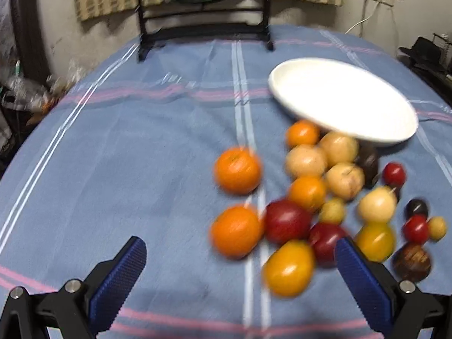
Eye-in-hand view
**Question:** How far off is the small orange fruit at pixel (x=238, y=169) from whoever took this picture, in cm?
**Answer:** 21.3 cm

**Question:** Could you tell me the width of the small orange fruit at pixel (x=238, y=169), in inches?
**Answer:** 1.8 in

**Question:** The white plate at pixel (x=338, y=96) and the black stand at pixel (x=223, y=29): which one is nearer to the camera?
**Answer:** the white plate

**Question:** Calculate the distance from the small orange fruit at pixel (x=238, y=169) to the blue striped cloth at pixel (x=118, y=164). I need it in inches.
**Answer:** 6.1 in

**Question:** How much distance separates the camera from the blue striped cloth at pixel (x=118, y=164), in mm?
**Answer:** 258 mm

